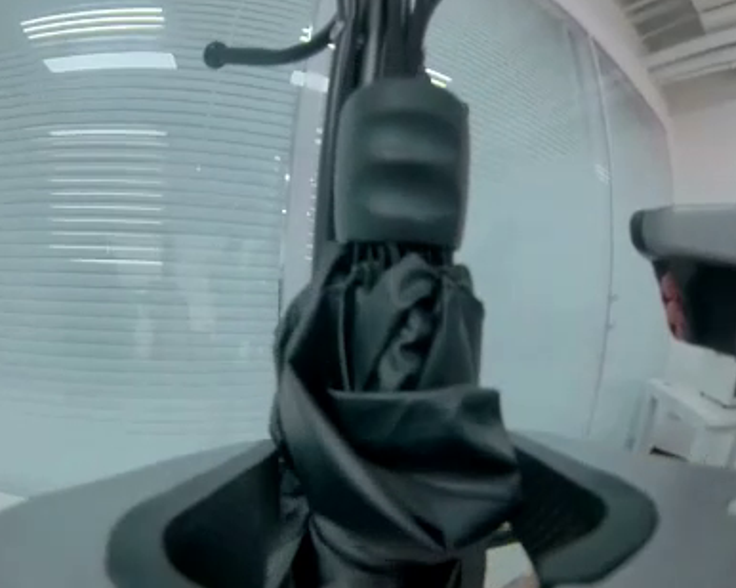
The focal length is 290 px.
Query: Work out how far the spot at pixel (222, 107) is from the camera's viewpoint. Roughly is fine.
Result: Around 44cm.
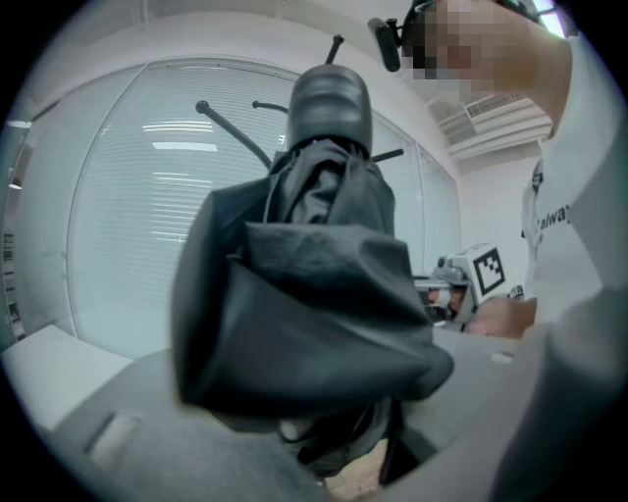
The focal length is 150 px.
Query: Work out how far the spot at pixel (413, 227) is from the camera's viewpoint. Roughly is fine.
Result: Around 111cm.
